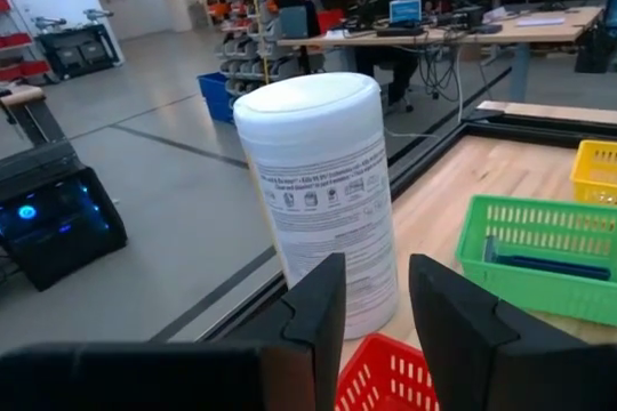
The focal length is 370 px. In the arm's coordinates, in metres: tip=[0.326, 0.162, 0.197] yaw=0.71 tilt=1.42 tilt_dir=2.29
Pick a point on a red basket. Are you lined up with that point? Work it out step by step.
Red basket: pixel (384, 381)
Where the gripper would land if lowered vertically: below the image
Gap right in the image ≈ -0.003 m
Gap up in the image ≈ 0.092 m
Image right, in the arm's axes = (cos(yaw), sin(yaw)) = (cos(0.71), sin(0.71)) = (0.758, 0.652)
Image up, in the arm's axes = (-sin(yaw), cos(yaw)) = (-0.652, 0.758)
Move = gap right · image right + gap up · image up = -0.003 · (0.758, 0.652) + 0.092 · (-0.652, 0.758) = (-0.062, 0.068) m
Goal = tip + move = (0.326, 0.162) + (-0.062, 0.068) = (0.264, 0.230) m
Length of the move = √((-0.062)² + 0.068²) = 0.092 m
Lined up (within 0.02 m)? 0.092 ≥ 0.02, so no
